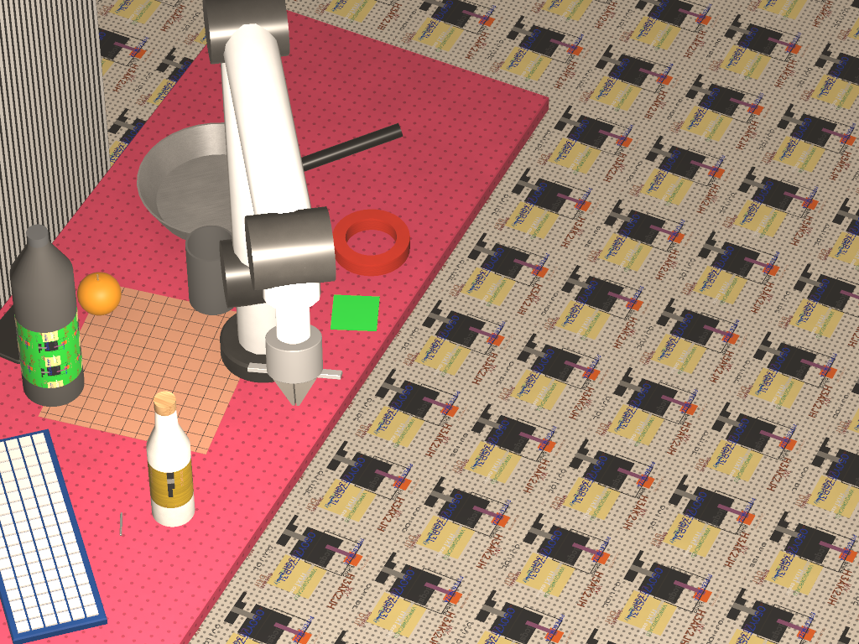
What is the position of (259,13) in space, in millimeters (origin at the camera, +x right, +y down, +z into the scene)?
(-224, -407, 5012)

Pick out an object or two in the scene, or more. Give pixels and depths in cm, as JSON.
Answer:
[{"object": "tile", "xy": [355, 313], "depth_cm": 553.0}]

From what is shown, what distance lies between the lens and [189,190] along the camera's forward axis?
5.70 metres

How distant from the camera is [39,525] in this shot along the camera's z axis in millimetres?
5237

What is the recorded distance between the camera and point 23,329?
5305mm

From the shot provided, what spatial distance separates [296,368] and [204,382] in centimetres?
55.9

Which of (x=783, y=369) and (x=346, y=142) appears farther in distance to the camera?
(x=783, y=369)

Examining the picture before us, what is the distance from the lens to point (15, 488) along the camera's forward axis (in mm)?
5283

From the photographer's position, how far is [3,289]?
623.2 cm

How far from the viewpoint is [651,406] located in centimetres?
649.0

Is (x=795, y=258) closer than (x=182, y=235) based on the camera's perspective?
No

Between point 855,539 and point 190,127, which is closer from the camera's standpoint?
point 190,127

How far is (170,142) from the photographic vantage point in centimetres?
572.2

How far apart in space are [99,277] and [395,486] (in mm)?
1022

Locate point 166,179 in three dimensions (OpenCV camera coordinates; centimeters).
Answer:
(-39.5, -21.4, 571.5)

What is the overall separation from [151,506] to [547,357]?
1.45 meters

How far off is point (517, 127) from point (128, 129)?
1.34 meters

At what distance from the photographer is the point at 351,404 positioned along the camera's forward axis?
649.3 centimetres
